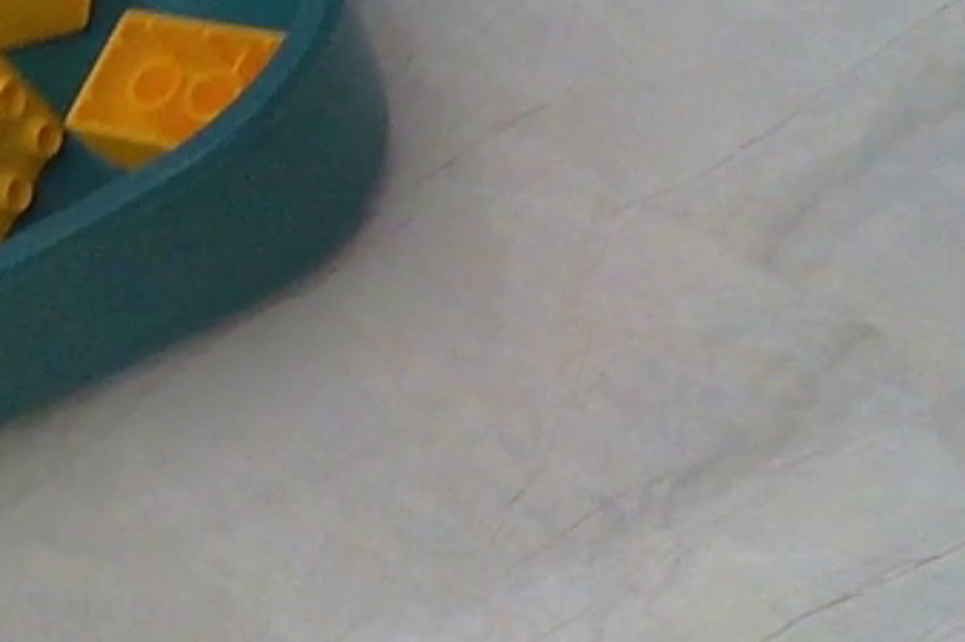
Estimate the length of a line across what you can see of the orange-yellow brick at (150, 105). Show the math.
Physical span: about 3.7 cm
Edge pixels: (114, 161), (206, 23)
Span in pixels = sqrt((206 - 114)^2 + (161 - 23)^2) = 166 px
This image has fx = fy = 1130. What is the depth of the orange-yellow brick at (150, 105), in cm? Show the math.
Depth = focal length * physical span / span in pixels = 1130 * 3.7 / 166 = 25.2 cm
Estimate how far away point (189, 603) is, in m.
0.224
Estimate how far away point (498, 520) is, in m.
0.209
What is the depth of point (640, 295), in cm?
21.7
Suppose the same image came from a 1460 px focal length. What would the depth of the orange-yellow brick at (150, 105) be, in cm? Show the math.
Depth = focal length * physical span / span in pixels = 1460 * 3.7 / 166 = 32.5 cm
